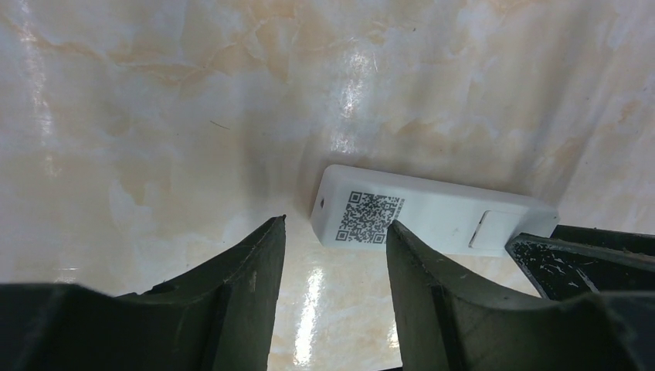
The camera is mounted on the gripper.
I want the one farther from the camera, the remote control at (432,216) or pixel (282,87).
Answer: remote control at (432,216)
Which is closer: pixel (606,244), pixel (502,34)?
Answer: pixel (502,34)
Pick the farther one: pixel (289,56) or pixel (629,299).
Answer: pixel (289,56)
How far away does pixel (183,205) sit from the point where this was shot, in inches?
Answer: 5.7
